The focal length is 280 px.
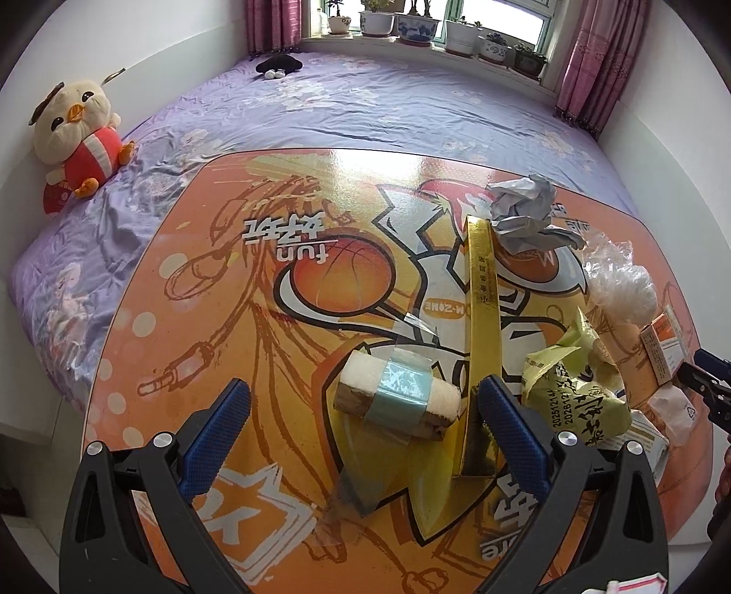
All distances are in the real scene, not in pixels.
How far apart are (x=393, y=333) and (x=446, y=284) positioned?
0.149 ft

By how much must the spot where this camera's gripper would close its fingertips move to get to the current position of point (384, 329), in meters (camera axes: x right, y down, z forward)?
(0.010, -0.021, 0.011)

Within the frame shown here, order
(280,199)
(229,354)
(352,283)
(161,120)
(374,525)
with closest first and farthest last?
(374,525) < (229,354) < (352,283) < (280,199) < (161,120)

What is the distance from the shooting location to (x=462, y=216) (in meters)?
0.191

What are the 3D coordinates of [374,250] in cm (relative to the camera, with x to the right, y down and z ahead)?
(0.6, -3.1, 16.8)

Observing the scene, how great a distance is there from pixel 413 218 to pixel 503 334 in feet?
0.318

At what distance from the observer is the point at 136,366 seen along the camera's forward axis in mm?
119

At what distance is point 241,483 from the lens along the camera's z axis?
0.319 feet

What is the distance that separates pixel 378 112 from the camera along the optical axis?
2.610 feet

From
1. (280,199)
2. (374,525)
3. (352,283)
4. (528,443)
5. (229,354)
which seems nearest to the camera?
(528,443)

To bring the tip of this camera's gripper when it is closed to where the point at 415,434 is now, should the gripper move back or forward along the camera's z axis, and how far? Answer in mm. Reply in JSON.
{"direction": "back", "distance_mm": 26}

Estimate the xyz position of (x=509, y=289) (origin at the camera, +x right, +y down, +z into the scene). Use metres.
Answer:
(0.090, -0.008, 0.159)

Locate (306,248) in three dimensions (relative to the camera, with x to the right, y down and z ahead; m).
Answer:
(-0.035, -0.032, 0.166)

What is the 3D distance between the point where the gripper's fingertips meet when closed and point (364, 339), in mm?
18

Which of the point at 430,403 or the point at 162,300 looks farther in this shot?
the point at 162,300

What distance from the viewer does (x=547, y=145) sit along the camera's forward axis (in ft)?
2.722

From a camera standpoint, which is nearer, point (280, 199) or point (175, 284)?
point (175, 284)

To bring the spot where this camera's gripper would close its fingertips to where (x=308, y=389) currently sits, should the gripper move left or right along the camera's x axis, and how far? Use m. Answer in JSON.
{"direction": "left", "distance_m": 0.026}

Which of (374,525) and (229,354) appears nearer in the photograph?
(374,525)

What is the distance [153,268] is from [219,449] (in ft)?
0.471

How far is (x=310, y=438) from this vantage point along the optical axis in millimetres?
111

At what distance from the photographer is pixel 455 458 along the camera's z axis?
0.108 meters

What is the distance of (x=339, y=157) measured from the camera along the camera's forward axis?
225mm

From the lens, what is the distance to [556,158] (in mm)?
787

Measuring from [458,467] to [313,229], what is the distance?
0.159 m

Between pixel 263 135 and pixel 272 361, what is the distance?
79.4cm

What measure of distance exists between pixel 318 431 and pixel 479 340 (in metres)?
0.088
